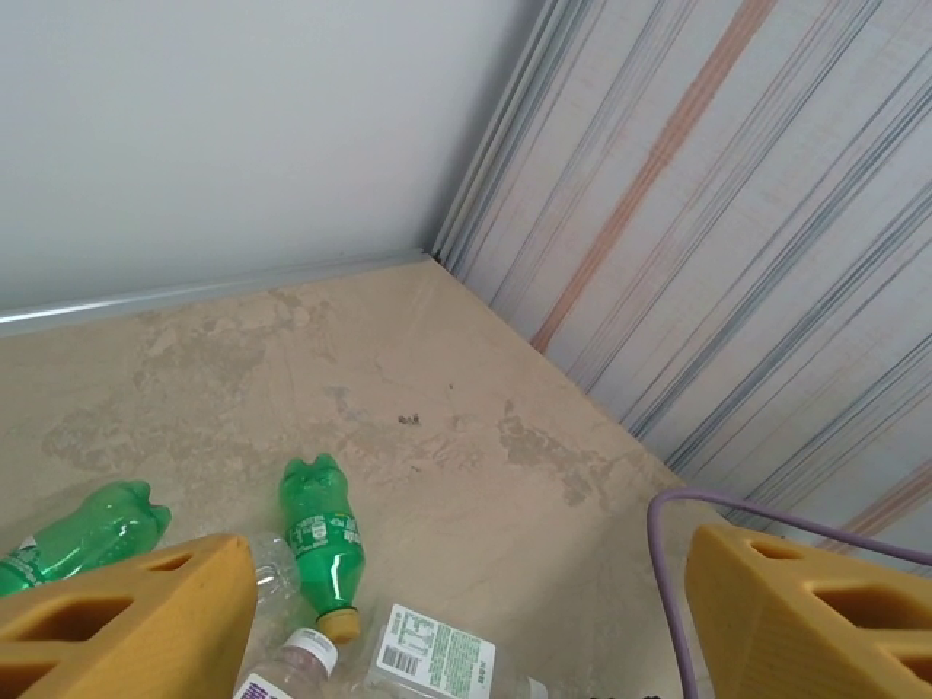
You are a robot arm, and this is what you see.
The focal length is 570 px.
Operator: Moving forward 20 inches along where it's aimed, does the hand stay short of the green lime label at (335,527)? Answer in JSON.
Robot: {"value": false}
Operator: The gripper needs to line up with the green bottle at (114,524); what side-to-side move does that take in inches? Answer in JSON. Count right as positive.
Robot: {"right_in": -10.0}
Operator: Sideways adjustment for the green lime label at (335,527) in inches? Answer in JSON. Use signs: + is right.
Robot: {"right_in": -4.2}
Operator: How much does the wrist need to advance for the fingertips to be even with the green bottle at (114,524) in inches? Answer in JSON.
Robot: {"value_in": 9.4}
